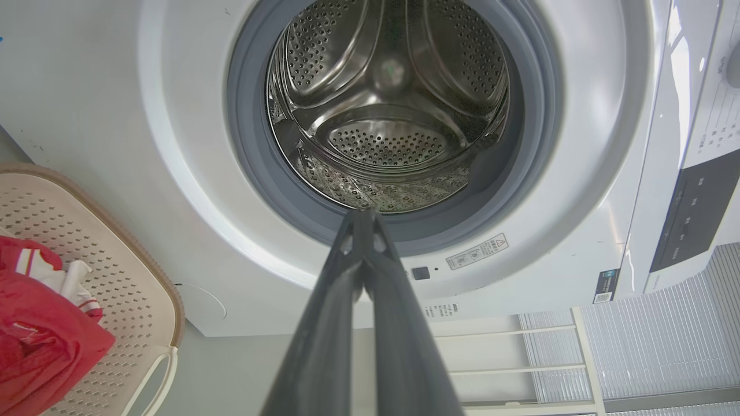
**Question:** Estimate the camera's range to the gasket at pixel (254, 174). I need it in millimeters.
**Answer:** 349 millimeters.

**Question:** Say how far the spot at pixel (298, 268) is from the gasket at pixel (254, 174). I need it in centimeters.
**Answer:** 16.0 centimeters.

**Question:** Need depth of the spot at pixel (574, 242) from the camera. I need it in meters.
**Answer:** 0.331 meters.

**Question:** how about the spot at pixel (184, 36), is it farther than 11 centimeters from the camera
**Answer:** Yep.

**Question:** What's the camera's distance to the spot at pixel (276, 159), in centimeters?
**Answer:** 39.1 centimeters.

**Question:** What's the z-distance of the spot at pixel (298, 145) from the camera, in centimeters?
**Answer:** 68.2 centimeters.

